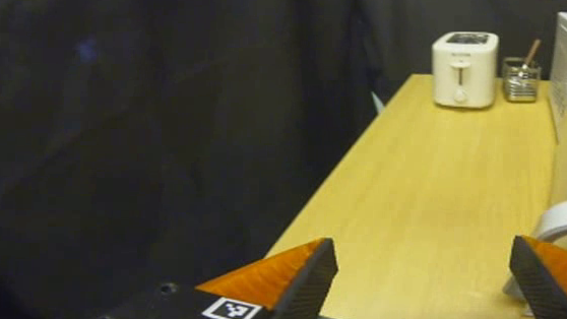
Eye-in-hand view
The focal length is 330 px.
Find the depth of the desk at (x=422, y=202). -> The desk at (x=422, y=202) sits about 390mm away.
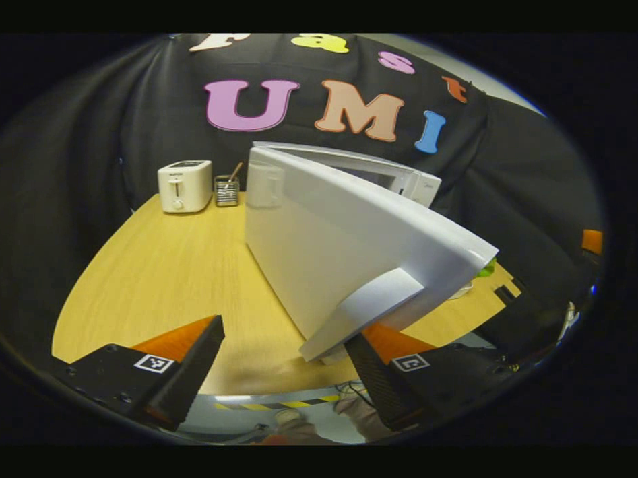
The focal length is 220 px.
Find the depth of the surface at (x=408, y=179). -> The surface at (x=408, y=179) sits about 454mm away.
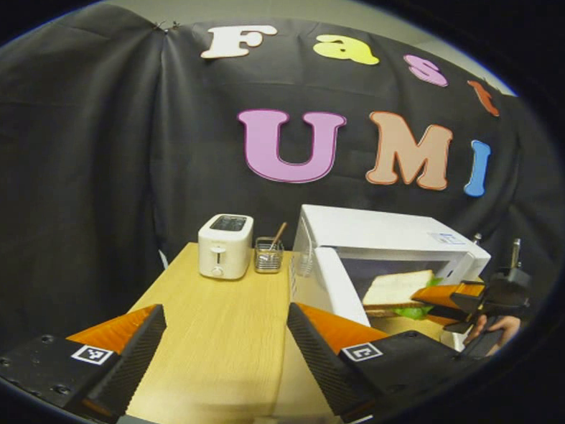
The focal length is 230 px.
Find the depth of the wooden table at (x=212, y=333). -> The wooden table at (x=212, y=333) sits about 379mm away.
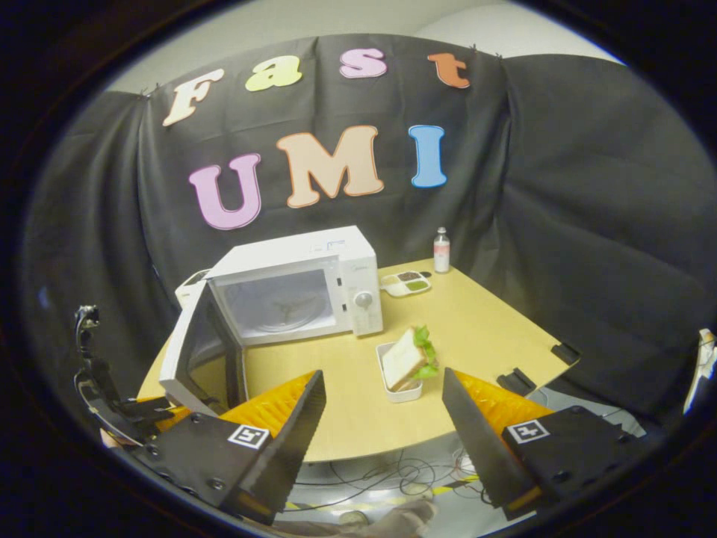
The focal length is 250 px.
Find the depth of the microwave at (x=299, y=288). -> The microwave at (x=299, y=288) sits about 815mm away.
